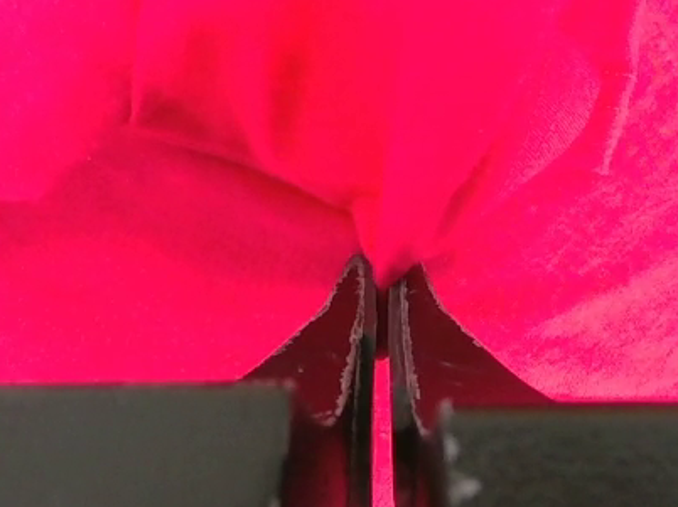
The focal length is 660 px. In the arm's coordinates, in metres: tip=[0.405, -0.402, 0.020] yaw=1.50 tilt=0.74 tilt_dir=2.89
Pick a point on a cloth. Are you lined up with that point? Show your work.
Cloth: at (193, 39)
Going straight down, the gripper lands at: (384, 268)
Gap right in the image ≈ -0.038 m
Gap up in the image ≈ 0.050 m
Image right, in the arm's axes = (cos(yaw), sin(yaw)) = (cos(1.50), sin(1.50)) = (0.071, 0.997)
Image up, in the arm's axes = (-sin(yaw), cos(yaw)) = (-0.997, 0.071)
Move = gap right · image right + gap up · image up = -0.038 · (0.071, 0.997) + 0.050 · (-0.997, 0.071) = (-0.053, -0.034) m
Goal = tip + move = (0.405, -0.402) + (-0.053, -0.034) = (0.352, -0.436) m
Distance to move = √((-0.053)² + (-0.034)²) = 0.063 m
Lined up (within 0.02 m)? 0.063 ≥ 0.02, so no
